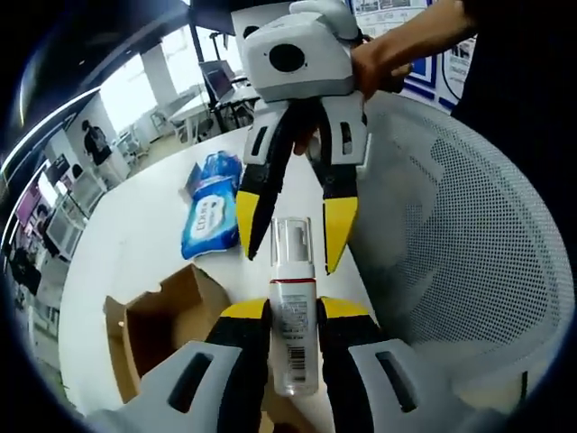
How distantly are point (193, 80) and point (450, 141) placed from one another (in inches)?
197.95

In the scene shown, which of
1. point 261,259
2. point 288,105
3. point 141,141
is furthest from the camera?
point 141,141

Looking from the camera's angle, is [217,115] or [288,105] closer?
[288,105]

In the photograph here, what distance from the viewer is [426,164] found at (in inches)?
7.06

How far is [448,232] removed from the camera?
15.5cm

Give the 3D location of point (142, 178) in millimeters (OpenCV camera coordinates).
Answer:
(-688, -165, 642)

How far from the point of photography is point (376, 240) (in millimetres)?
262

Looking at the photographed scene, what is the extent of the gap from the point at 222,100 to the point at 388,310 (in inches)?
37.83

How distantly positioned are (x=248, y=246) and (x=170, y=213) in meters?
0.423

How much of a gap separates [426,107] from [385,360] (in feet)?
0.827

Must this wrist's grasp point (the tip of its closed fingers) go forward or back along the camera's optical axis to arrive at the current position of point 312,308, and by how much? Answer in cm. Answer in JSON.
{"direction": "back", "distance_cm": 2.6}

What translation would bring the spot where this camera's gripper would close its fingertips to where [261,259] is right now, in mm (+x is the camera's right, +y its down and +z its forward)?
(-55, 23, 180)

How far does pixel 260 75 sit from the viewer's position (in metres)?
0.104

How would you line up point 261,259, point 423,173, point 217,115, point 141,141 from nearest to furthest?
point 423,173 < point 261,259 < point 217,115 < point 141,141

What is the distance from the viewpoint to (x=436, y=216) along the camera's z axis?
0.170 m

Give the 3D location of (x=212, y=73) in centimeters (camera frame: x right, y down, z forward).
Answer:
(-40.7, -68.8, 67.3)

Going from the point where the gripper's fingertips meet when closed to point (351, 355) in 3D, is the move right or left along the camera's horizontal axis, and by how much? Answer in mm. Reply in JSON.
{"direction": "right", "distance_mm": 22}

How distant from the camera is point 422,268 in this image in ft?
0.609

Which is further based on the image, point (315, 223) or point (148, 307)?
point (315, 223)

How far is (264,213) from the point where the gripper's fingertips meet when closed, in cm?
5.7

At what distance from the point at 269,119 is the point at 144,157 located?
467.2cm

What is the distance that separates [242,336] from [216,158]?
1.469 ft

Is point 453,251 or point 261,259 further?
point 261,259

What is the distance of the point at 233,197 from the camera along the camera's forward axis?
0.367m

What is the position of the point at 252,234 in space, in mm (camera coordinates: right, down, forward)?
(-30, 14, 132)

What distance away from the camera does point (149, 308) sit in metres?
0.195

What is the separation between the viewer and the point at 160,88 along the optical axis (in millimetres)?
2940
